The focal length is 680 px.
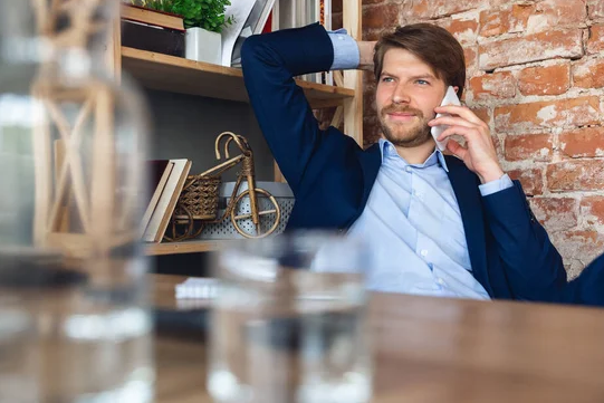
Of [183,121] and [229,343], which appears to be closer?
[229,343]

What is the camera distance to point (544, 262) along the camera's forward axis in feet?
5.64

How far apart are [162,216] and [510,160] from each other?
3.67 ft

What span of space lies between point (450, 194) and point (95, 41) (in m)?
1.68

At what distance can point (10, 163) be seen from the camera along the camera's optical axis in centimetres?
27

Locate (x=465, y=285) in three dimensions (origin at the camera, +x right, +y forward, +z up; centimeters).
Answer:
(42, 175, -22)

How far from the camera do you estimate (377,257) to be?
1722 mm

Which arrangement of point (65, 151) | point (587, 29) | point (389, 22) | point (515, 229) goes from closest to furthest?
point (65, 151) → point (515, 229) → point (587, 29) → point (389, 22)

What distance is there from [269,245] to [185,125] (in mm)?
2014

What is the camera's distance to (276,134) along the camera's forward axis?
6.07 ft

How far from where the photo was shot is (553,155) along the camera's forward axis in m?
2.08

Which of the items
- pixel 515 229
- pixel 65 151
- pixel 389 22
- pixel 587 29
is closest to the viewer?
pixel 65 151

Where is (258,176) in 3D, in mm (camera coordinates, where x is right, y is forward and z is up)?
(-161, 2509, 91)

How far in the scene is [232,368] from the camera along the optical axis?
0.88 ft

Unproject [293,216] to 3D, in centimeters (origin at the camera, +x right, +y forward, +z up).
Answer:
(-2, 186, -4)

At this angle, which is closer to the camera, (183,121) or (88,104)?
(88,104)

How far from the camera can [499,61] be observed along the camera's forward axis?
86.4 inches

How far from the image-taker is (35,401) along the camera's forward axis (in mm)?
250

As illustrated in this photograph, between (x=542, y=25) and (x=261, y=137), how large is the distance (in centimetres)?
103

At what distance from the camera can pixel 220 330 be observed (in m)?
0.28

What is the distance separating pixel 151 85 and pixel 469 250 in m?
1.05

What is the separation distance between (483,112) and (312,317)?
2.07 m
